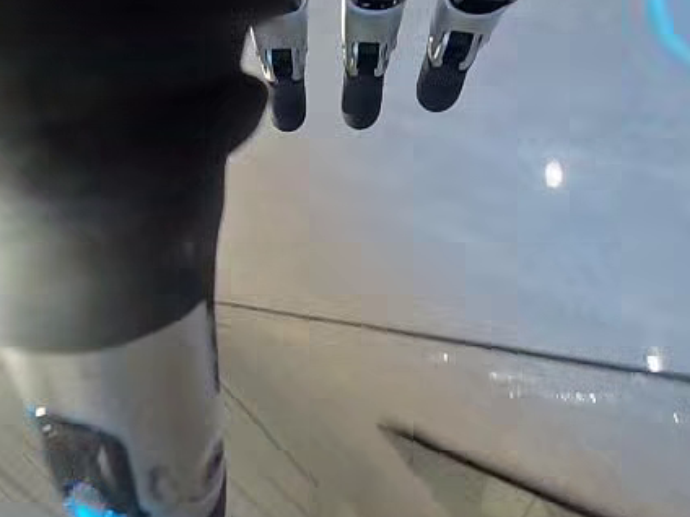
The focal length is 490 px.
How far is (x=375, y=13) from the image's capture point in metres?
0.142

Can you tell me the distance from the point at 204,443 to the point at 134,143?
0.053m

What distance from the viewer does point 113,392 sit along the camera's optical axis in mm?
64

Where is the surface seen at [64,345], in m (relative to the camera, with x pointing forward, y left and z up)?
(0.058, 0.035, -0.011)

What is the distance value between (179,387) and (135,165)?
0.038 meters

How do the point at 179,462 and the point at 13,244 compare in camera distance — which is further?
the point at 179,462

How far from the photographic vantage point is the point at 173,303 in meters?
0.066

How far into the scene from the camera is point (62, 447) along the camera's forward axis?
6.4 cm

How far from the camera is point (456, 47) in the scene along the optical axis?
0.529 ft

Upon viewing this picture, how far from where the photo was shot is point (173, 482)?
3.01 inches

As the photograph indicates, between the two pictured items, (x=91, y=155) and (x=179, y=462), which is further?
(x=179, y=462)

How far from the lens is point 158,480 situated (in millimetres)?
74

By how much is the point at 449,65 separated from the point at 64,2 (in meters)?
0.144

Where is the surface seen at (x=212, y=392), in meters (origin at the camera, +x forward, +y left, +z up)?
(0.084, 0.023, -0.023)

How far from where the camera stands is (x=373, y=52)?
16.4 centimetres

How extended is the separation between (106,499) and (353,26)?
0.462ft

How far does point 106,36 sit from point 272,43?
11.6 cm

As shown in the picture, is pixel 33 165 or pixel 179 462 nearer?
pixel 33 165

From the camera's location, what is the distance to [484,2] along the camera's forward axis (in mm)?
135

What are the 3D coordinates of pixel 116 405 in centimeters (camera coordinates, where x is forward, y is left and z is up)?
(6.5, 3.1, -2.0)
